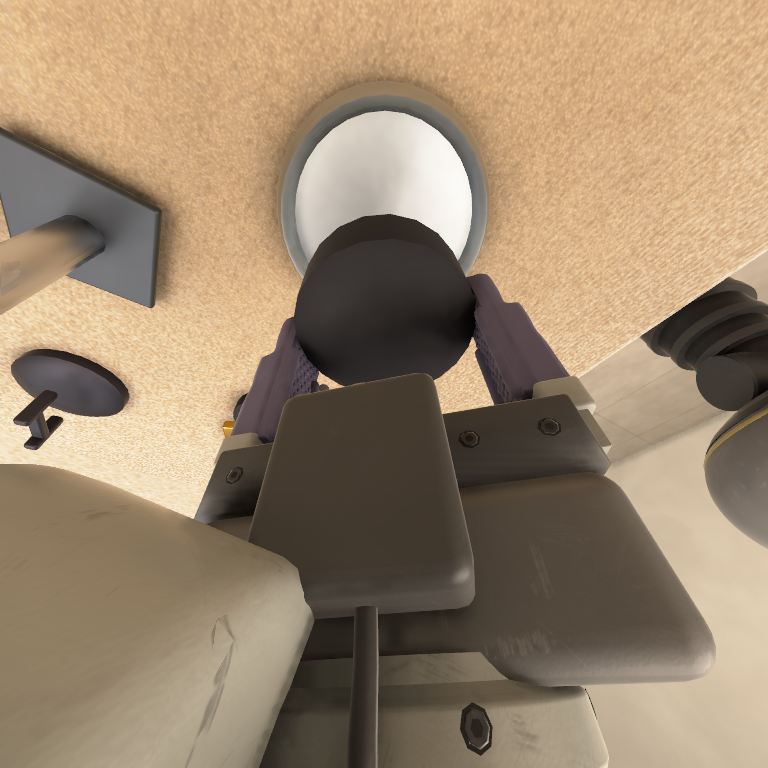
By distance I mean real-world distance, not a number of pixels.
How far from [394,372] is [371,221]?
0.067 m

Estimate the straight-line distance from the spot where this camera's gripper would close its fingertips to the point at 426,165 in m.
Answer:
0.148

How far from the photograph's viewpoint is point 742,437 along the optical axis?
37.2cm

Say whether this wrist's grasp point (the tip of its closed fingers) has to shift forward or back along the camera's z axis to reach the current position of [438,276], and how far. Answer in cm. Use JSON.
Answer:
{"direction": "back", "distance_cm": 4.1}

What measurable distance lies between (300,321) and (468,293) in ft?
0.240

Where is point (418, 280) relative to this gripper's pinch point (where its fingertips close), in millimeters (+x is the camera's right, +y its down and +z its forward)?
(12, -5, -43)

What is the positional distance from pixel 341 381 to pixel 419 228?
0.262 feet

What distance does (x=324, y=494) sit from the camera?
4.3 centimetres

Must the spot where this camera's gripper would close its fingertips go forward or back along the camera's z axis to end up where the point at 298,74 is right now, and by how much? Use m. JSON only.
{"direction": "forward", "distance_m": 0.033}

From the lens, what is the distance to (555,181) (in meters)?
0.234

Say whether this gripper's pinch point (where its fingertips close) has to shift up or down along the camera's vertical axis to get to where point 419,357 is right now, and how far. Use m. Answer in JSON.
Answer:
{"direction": "down", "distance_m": 0.022}

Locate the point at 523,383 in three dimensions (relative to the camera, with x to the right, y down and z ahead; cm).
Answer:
(4.2, 0.0, 8.8)

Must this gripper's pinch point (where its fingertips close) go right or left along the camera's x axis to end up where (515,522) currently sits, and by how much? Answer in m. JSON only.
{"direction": "right", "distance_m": 0.023}

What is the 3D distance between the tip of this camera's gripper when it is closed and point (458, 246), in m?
0.154

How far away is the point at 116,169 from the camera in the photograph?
0.218 meters

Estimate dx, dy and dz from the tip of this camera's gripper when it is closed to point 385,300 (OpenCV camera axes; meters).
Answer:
(-0.001, 0.001, -0.040)

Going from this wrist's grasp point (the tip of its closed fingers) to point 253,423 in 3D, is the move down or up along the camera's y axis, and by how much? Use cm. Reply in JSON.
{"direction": "down", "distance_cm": 4.8}

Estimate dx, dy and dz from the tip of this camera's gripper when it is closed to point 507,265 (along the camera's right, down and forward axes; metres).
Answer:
(0.118, -0.080, 0.127)

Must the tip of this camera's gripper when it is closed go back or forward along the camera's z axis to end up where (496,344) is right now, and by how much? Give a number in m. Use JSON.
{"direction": "back", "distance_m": 0.051}

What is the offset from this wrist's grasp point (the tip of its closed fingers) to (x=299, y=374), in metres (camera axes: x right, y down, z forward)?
(-0.040, 0.030, -0.022)
